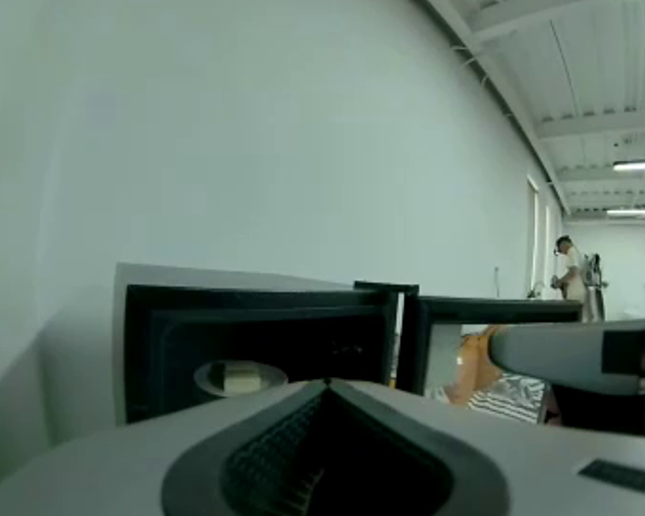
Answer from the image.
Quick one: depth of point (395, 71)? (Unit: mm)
approximately 1163 millimetres
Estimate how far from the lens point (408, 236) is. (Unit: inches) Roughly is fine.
approximately 50 inches
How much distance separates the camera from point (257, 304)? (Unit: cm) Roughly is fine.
approximately 28 centimetres
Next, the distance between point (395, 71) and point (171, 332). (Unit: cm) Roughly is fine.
approximately 141 centimetres
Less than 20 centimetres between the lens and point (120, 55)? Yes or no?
no
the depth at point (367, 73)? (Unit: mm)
approximately 1050 millimetres
